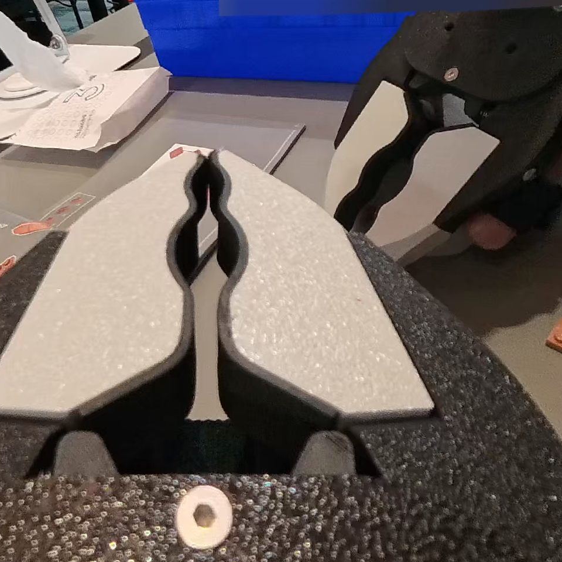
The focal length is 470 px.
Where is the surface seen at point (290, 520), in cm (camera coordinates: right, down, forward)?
(0.0, 2.4, 5.5)

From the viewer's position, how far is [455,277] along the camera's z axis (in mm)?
243

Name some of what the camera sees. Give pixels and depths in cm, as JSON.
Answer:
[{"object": "blue bin", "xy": [185, 23], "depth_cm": 38.7}]

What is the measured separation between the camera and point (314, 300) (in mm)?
83

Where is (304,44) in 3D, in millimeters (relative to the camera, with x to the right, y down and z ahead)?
(19, -200, 371)

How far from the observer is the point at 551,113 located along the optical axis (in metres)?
0.178

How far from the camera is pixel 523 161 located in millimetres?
183

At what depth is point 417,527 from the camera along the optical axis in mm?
56

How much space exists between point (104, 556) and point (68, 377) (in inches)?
0.98

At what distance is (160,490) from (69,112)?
0.382 metres

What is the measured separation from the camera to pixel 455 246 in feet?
0.802

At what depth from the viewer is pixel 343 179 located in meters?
0.233

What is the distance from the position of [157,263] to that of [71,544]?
0.046 metres

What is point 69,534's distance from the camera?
50 mm

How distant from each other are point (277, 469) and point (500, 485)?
0.132m
